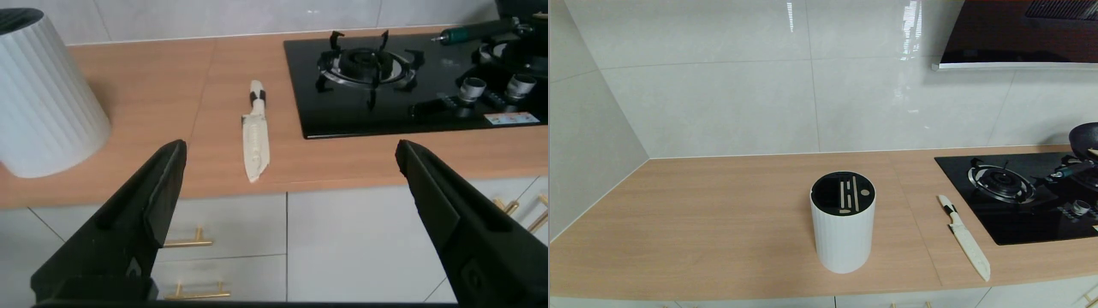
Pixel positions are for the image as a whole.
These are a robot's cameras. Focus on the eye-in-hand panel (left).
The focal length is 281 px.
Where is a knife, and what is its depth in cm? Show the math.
Location: (256, 129)
Edges: (243, 131), (268, 130)
Apparent size = √((268 − 243)² + (131 − 130)²) = 25 px
Real size ≈ 3.7 cm
Distance = focal length × real size / apparent size = 281 × 3.7 / 25 = 41.6 cm
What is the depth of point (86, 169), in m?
0.384
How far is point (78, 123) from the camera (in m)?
0.409
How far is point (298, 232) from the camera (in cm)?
50.4
